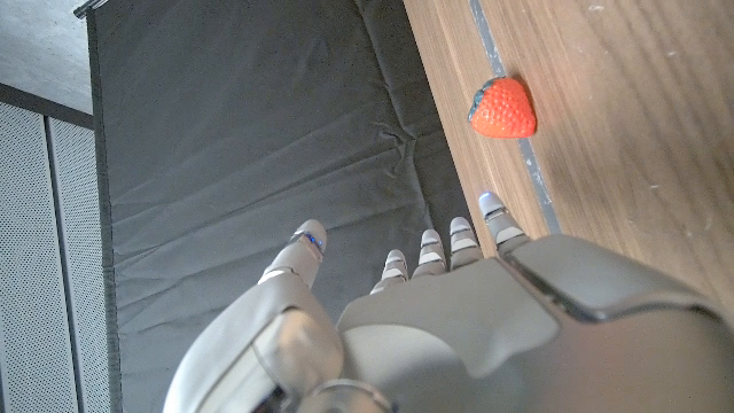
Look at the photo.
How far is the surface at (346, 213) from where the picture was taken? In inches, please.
18.5 in
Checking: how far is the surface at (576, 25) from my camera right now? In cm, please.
13.5 cm
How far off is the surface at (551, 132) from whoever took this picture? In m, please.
0.180 m
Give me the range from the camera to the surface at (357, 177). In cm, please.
47.3 cm
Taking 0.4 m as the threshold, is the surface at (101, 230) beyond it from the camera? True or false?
True
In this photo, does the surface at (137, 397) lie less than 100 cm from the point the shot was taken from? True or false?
True
